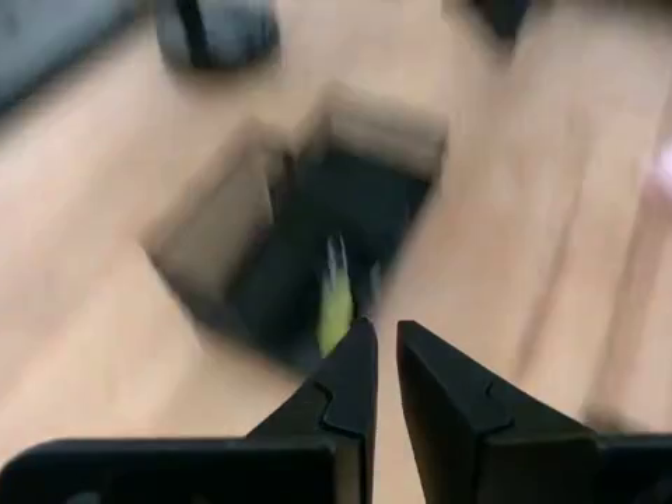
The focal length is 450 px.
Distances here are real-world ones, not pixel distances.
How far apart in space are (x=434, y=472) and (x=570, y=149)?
40.7cm

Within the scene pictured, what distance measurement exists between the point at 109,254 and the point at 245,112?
0.182m

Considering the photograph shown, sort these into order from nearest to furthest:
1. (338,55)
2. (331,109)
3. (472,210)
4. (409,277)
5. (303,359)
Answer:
(303,359) → (409,277) → (472,210) → (331,109) → (338,55)

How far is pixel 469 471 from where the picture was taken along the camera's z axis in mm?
61

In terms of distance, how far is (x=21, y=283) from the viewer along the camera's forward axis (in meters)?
0.333

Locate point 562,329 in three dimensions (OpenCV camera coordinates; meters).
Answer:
(0.158, 0.054, 0.313)

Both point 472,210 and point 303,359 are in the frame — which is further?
point 472,210

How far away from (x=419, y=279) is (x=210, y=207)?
0.176 metres

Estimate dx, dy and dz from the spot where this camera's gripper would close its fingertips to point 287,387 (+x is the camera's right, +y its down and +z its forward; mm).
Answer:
(-42, 67, 183)

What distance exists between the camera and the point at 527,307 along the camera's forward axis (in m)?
0.323

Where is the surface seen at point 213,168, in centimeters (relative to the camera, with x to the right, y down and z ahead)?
(-10.6, -7.2, 39.4)

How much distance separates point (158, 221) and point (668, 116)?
48.0 centimetres

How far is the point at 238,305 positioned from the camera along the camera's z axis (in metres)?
0.309

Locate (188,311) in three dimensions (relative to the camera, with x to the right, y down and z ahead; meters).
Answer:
(-0.104, 0.042, 0.320)

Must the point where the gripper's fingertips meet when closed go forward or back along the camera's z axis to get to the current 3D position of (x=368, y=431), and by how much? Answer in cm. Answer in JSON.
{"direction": "back", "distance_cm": 4.5}

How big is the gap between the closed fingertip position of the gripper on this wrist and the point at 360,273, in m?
0.224

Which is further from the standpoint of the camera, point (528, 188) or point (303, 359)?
point (528, 188)

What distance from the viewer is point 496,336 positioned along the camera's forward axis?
1.018ft

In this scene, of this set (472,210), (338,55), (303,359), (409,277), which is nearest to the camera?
(303,359)

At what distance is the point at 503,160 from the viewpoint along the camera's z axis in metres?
0.401

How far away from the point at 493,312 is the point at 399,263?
0.076 metres

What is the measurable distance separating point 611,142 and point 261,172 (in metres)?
0.320

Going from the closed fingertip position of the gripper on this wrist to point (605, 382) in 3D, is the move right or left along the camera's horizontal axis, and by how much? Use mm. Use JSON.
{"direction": "right", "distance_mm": 166}

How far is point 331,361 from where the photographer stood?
0.271ft

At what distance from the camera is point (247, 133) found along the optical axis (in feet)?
1.371

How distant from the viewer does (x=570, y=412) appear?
0.283 meters

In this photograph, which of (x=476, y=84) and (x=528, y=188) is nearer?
(x=528, y=188)
